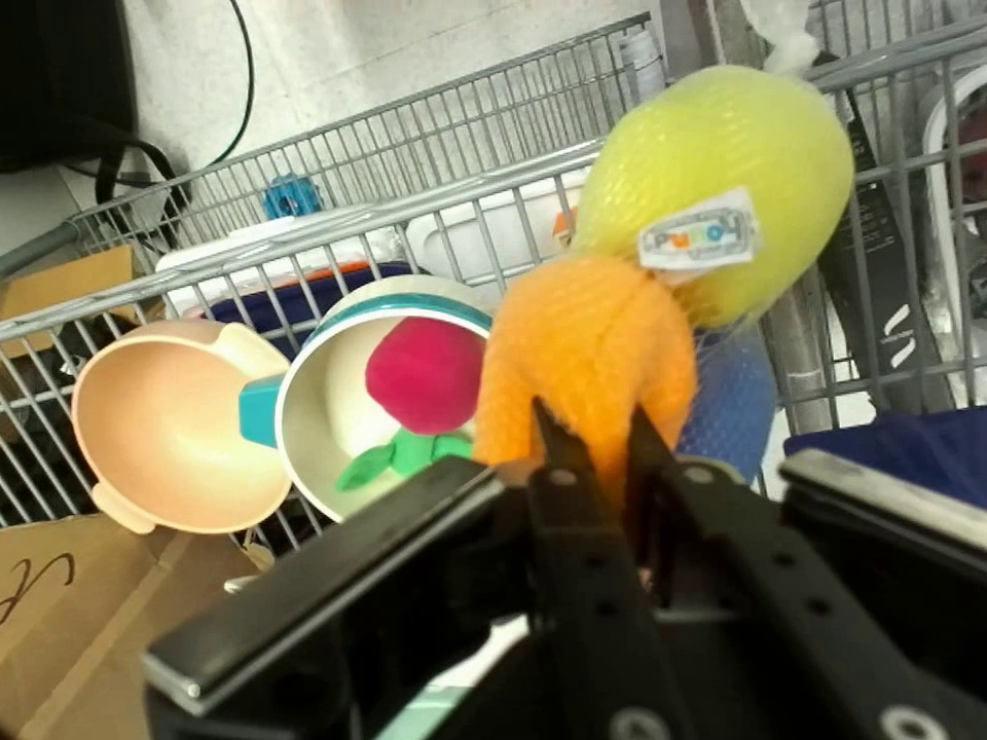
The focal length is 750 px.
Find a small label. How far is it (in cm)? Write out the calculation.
Location: (702, 239)
Edges: (638, 255), (756, 221)
Apparent size = √((756 - 638)² + (255 - 221)²) = 123 px
True size ≈ 2.6 cm
Distance from the camera = focal length × true size / apparent size = 750 × 2.6 / 123 = 15.9 cm
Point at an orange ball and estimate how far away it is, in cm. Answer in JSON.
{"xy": [588, 347], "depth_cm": 15.5}
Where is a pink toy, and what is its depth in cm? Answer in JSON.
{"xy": [424, 363], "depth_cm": 35.0}
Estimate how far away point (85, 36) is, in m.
0.975
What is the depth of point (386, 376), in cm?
35.7
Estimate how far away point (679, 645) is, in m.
0.091
